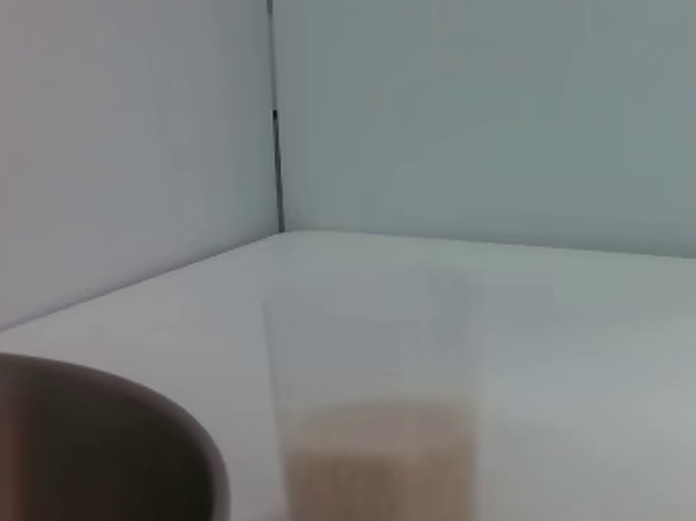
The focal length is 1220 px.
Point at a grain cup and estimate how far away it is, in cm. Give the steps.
Location: (370, 413)
Edge pixels: (278, 423), (477, 412)
Size in the image = √((477 − 278)² + (423 − 412)²) = 199 px
Real size ≈ 6.0 cm
Distance = focal length × real size / size in the image = 1220 × 6.0 / 199 = 36.8 cm
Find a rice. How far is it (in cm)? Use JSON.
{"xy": [378, 473], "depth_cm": 35.9}
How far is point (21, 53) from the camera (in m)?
0.661
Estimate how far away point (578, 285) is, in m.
0.702
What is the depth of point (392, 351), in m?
0.342
